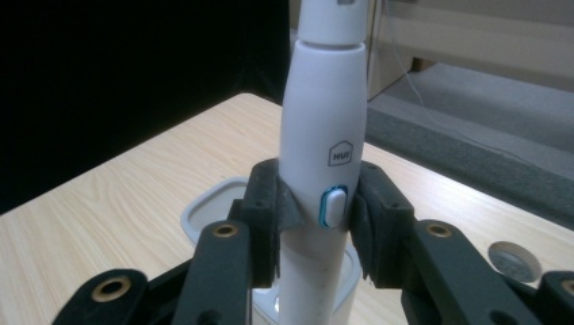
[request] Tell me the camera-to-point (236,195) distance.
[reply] 284 millimetres
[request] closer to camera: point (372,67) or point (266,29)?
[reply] Point (266,29)
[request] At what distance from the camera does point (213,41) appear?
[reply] 1180 millimetres
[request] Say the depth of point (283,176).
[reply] 93 millimetres
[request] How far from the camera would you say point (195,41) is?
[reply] 1118 millimetres
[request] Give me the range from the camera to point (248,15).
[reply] 1239 millimetres
